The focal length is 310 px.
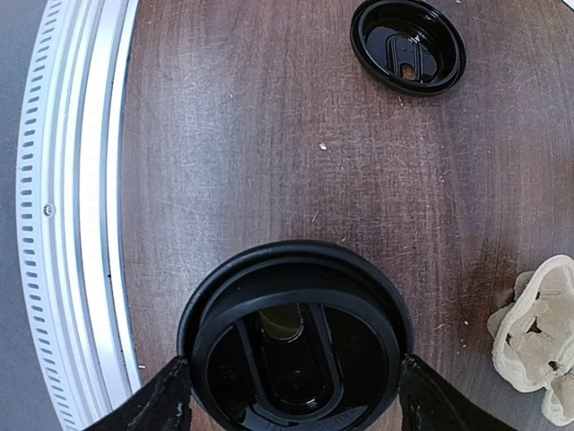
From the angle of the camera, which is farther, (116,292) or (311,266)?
(116,292)

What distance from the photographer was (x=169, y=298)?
8.28 inches

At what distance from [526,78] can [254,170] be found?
0.260m

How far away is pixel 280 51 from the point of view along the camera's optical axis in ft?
0.670

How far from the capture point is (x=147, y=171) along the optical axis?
0.207 metres

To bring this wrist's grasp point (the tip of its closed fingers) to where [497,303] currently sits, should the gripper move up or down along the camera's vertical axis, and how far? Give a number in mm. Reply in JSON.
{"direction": "down", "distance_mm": 22}

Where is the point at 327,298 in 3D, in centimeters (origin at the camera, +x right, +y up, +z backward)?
(1.1, -2.5, -8.6)

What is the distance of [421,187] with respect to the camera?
0.679 feet

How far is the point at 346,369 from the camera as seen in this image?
0.093 metres

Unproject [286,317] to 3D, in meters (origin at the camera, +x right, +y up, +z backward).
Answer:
(-0.002, -0.033, -0.094)

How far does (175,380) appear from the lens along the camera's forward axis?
7.7cm

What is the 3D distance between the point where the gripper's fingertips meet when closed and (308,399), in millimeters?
11

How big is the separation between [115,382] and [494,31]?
1.543 ft

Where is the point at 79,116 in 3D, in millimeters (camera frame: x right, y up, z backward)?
(-179, 82, -205)

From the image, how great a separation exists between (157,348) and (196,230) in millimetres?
105

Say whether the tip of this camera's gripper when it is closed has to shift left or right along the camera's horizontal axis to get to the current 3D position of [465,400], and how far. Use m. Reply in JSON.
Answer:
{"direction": "right", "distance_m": 0.044}

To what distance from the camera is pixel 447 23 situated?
0.592 ft

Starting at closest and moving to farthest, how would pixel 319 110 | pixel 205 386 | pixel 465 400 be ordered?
pixel 465 400, pixel 205 386, pixel 319 110

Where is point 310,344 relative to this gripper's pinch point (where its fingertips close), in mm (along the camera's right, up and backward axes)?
(5, 12, -2)

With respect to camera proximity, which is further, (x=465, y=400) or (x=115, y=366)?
(x=115, y=366)

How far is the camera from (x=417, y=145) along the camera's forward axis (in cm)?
20.6

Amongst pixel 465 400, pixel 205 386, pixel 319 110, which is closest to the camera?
pixel 465 400

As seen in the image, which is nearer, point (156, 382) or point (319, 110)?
point (156, 382)

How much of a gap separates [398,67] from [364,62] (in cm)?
3.1

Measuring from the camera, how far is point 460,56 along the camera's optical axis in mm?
180

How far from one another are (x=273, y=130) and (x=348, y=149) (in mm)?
54

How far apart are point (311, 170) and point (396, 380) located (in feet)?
0.481
